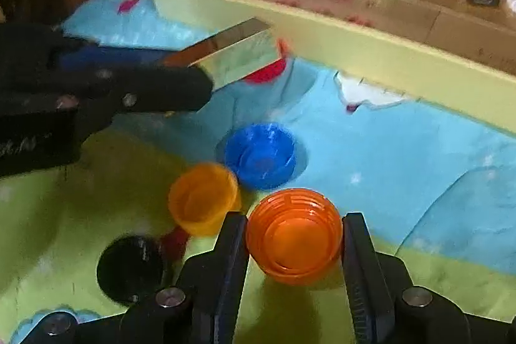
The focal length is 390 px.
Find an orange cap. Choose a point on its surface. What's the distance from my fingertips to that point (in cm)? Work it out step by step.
Where the fingertips would meet: at (300, 230), depth ≈ 12.9 cm
Orange cap: at (296, 230), depth ≈ 11.9 cm
Forward = object depth - fingertip depth = 11.9 - 12.9 = -1.0 cm
Right of the fingertips ≈ -0.2 cm
Down from the fingertips ≈ -0.3 cm
Total distance = √(forward² + right² + down²) = √((-1.0)² + (-0.2)² + (-0.3)²) = 1.1 cm
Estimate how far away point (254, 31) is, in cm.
16.7
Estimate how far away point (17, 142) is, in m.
0.077
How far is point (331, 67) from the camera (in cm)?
21.4
